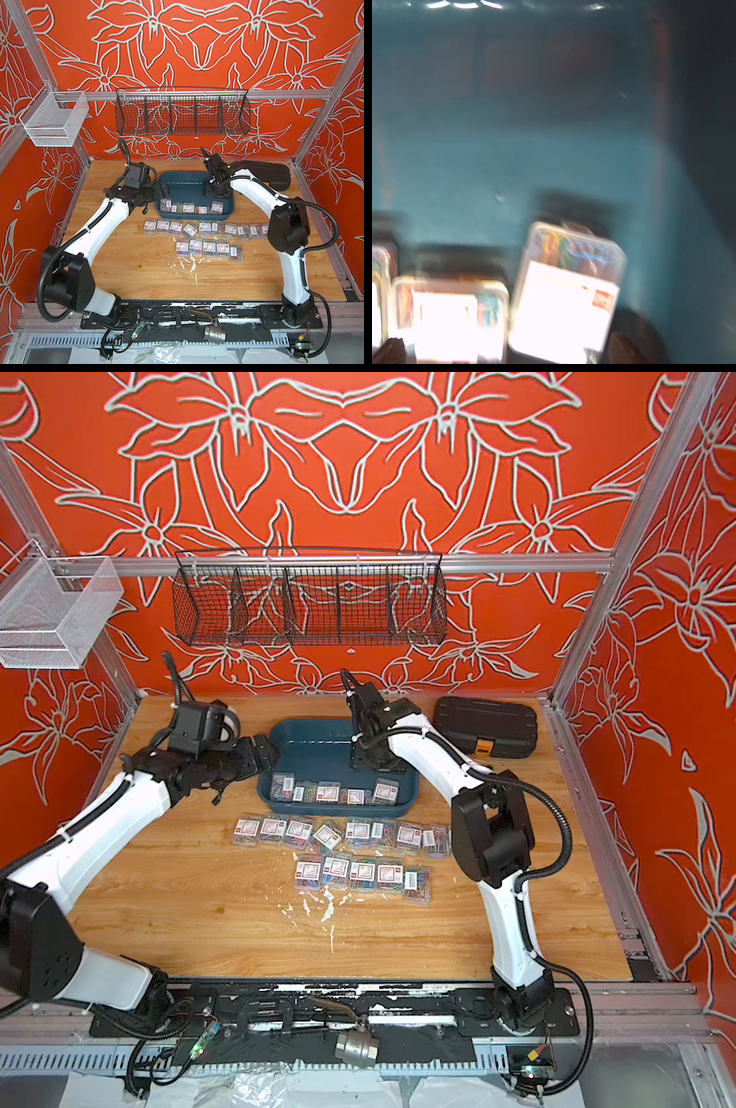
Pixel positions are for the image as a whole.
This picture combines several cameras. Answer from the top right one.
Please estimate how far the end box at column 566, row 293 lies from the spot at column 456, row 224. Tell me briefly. It's about 3.0 inches.
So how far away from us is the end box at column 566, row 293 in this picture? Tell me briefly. Maybe 6.6 inches.
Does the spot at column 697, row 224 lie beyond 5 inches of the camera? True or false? True
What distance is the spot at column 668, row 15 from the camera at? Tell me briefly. 6.4 inches or so.
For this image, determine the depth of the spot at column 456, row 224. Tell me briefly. It's roughly 7.1 inches from the lens.
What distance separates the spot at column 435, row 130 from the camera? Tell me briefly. 6.8 inches or so.
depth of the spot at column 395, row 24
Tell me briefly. Looks like 6.4 inches.
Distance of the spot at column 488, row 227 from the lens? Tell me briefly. Its depth is about 7.2 inches.
